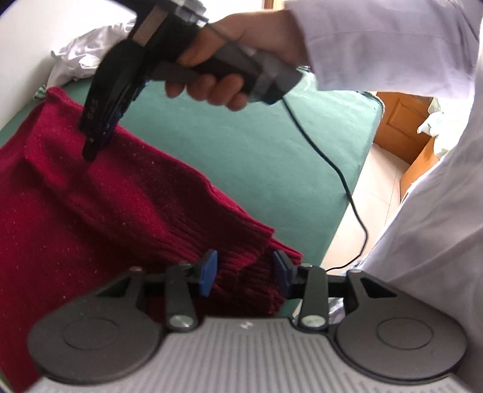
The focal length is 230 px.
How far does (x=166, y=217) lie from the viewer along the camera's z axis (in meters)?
0.18

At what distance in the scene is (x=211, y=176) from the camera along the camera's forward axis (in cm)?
22.5

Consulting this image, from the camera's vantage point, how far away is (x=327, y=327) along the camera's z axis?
0.189 ft

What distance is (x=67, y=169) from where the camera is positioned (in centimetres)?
19.8

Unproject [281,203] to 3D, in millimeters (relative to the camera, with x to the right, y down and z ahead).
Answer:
(32, 1, 212)

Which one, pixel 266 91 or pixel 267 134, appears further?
pixel 267 134

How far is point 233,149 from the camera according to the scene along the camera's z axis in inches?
9.69

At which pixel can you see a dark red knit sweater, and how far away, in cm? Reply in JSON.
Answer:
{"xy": [90, 227], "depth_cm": 16.7}

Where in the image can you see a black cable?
(341, 179)

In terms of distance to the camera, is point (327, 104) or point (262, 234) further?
point (327, 104)

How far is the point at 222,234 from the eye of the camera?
0.16m

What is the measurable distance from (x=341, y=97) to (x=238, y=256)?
0.32 meters

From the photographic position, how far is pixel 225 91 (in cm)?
17.0

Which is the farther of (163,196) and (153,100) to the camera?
(153,100)

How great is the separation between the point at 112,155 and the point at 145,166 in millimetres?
50

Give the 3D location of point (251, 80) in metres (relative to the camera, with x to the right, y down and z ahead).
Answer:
(0.003, -0.100, 0.167)

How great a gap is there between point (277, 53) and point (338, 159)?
140 millimetres

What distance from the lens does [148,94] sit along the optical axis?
1.025ft

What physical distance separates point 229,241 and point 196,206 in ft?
0.14
